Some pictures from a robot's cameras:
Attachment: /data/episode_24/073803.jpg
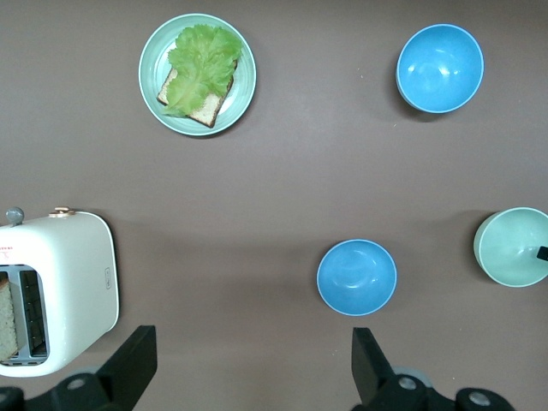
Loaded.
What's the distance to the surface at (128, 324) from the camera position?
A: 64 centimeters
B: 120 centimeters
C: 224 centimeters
A

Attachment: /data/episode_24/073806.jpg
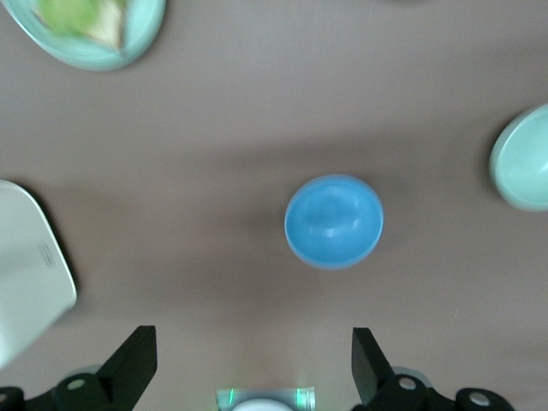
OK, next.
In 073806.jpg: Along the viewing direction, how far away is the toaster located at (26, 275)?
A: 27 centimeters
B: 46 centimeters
B

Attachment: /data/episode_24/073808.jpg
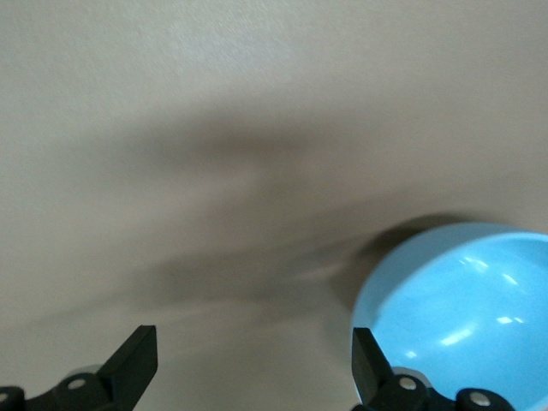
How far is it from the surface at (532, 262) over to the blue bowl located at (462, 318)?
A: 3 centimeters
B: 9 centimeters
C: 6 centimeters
C

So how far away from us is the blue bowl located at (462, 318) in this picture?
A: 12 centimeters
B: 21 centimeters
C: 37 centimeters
B

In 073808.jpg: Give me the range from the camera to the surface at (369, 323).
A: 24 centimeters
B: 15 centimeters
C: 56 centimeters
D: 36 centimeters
B

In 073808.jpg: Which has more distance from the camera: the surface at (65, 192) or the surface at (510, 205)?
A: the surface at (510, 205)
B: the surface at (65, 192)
A

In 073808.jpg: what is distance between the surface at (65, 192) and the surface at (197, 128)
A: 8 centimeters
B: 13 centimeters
A

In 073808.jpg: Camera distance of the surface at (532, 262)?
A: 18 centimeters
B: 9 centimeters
A

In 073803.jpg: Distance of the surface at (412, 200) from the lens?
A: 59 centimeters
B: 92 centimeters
A

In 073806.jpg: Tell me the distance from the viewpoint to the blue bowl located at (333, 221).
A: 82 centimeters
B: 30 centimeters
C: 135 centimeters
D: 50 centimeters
D

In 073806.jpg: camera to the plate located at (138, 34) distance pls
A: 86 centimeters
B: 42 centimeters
B

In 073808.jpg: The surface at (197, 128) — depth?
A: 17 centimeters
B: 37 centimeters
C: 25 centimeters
A

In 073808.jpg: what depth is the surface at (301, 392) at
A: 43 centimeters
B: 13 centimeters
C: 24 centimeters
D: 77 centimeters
C

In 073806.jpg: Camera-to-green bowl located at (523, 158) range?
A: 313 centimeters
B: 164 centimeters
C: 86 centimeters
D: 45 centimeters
D

